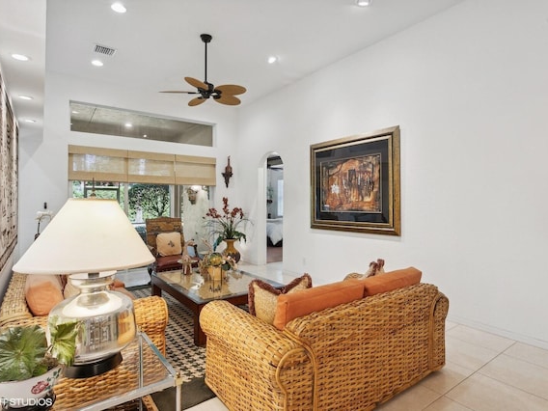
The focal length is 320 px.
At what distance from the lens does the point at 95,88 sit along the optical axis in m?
5.71

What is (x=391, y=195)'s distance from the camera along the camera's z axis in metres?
4.16

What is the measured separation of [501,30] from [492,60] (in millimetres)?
283

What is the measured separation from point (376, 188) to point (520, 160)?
1.65 metres

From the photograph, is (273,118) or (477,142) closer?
(477,142)

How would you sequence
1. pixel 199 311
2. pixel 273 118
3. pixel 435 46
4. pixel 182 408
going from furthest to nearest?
pixel 273 118 > pixel 435 46 > pixel 199 311 > pixel 182 408

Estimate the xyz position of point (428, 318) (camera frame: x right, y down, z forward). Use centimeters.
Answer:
(115, 84, 235)

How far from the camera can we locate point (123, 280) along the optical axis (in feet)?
18.5

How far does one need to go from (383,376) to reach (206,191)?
5.67 m

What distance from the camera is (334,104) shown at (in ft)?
16.4

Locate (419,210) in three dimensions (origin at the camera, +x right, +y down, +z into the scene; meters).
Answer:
(1.78, 0.06, 3.90)

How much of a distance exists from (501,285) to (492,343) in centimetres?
58

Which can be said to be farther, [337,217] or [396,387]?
[337,217]

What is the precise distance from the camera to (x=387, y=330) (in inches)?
80.1

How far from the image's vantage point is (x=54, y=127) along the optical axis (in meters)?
5.36

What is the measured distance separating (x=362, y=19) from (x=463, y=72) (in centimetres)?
133

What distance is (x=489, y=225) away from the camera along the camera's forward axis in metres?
3.26

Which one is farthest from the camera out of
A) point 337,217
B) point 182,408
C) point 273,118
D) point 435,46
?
point 273,118

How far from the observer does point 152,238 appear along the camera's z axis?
17.8 ft

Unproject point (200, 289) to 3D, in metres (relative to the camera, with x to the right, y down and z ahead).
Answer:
(-0.77, 0.89, 3.39)

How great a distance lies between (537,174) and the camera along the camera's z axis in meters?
2.93

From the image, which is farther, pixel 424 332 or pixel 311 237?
pixel 311 237

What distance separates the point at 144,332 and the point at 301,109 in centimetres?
451
